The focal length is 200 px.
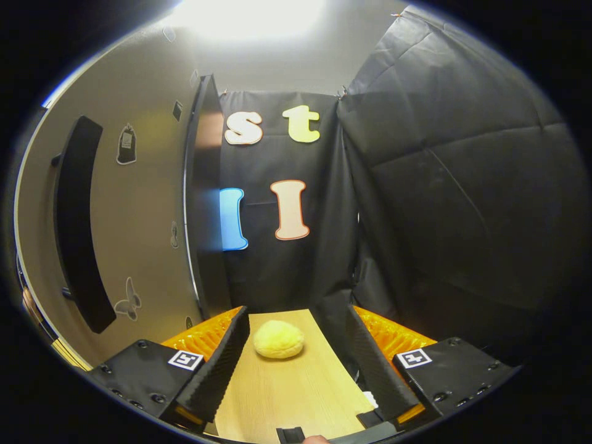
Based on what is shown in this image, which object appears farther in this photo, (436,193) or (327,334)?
(327,334)

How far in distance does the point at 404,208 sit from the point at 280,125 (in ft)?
2.517

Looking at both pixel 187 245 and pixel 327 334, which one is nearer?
pixel 187 245

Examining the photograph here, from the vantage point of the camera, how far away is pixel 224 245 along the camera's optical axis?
826mm

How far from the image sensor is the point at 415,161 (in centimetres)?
47.0

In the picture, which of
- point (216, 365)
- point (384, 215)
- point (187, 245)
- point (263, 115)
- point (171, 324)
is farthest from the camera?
point (263, 115)

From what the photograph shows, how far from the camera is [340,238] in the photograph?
1.000 metres

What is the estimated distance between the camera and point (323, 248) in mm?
1021

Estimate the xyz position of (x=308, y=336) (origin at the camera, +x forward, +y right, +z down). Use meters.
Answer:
(0.610, 0.044, 0.475)

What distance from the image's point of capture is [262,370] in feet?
1.355

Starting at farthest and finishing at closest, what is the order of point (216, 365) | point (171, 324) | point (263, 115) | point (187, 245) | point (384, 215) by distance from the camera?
point (263, 115), point (384, 215), point (187, 245), point (171, 324), point (216, 365)

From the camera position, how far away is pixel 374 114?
63.7 centimetres

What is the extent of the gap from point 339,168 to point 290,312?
0.872 m

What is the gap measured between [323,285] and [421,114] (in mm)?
990

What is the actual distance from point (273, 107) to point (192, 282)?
102.8cm

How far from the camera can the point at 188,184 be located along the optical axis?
352mm

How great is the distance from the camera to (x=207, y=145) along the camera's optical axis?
0.464 m

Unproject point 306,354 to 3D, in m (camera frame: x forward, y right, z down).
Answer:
(0.490, 0.034, 0.475)

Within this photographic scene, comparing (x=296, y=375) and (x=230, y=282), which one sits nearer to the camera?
(x=296, y=375)

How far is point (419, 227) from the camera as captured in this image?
0.511m

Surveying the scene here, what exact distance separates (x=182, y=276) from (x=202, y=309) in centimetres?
11.4

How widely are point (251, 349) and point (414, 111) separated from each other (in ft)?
3.266

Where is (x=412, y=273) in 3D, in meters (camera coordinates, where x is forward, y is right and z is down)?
(0.568, 0.397, 0.197)
